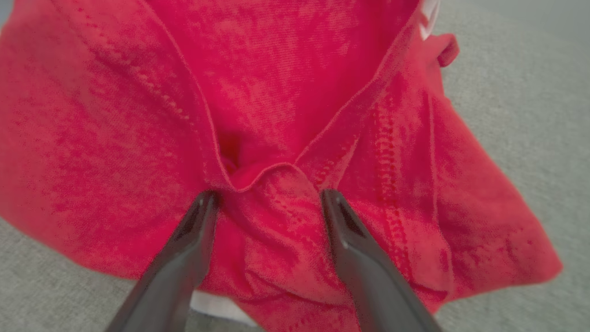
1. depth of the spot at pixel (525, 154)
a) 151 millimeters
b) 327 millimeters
a
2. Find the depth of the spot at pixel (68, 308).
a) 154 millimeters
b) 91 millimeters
b
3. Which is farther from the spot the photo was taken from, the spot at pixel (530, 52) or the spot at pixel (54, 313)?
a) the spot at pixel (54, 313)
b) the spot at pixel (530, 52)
b
